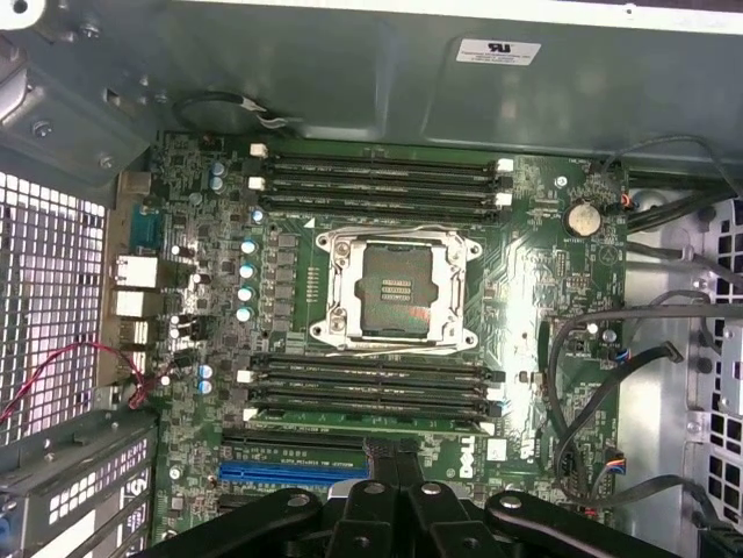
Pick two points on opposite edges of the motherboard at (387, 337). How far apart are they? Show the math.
Actual span ≈ 25.8 cm
Endpoints: (122, 337), (548, 337)
Span in pixels = 548 - 122 = 426 px
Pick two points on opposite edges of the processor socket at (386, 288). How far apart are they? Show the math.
Actual span ≈ 8.4 cm
Endpoints: (329, 286), (465, 291)
Span in pixels = √((465 - 329)² + (291 - 286)²) = 136 px
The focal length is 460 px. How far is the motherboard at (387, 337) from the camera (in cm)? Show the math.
Distance = focal length × actual span / span in pixels = 460 × 25.8 / 426 = 27.9 cm
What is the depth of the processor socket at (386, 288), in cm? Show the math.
Distance = focal length × actual span / span in pixels = 460 × 8.4 / 136 = 28.4 cm
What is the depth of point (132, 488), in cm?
25.7
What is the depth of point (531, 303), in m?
0.285
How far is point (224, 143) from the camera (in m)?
0.289
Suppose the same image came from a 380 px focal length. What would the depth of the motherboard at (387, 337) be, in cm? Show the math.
Distance = focal length × actual span / span in pixels = 380 × 25.8 / 426 = 23.0 cm
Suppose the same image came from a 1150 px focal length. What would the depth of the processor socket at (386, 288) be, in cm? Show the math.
Distance = focal length × actual span / span in pixels = 1150 × 8.4 / 136 = 71.0 cm
